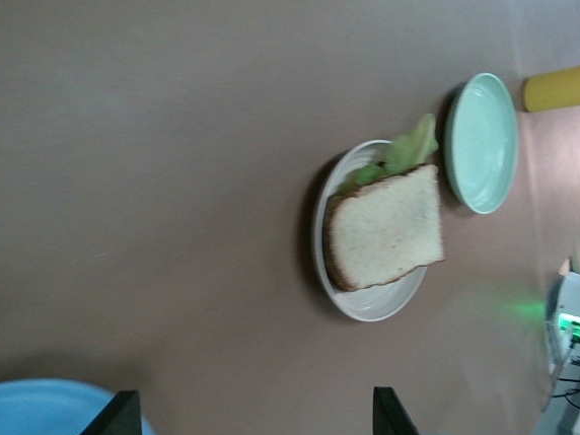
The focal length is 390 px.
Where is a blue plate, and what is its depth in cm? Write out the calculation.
Location: (480, 151)
Opposite edges: (481, 73), (481, 213)
Apparent size = 213 - 73 = 140 px
Actual size ≈ 19.4 cm
Distance = focal length × actual size / apparent size = 390 × 19.4 / 140 = 54.0 cm
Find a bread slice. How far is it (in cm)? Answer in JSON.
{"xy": [383, 227], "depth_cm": 39.0}
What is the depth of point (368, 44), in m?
0.429
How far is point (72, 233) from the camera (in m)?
0.265
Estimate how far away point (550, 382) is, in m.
0.928
